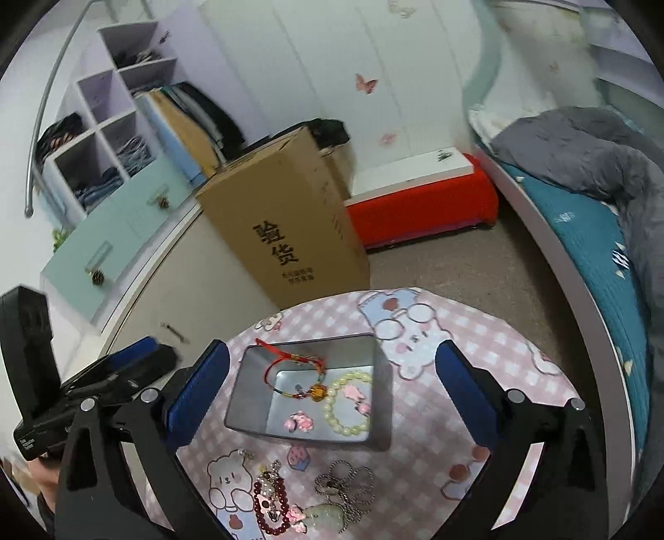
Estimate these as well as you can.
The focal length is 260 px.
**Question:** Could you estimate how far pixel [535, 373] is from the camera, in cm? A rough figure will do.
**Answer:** 17

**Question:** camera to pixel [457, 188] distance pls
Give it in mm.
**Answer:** 1072

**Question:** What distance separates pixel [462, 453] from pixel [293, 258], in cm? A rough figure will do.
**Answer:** 95

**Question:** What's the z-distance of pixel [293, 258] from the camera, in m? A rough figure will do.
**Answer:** 1.04

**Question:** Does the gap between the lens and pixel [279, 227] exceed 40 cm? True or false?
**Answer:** True.

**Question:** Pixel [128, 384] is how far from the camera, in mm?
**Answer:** 102

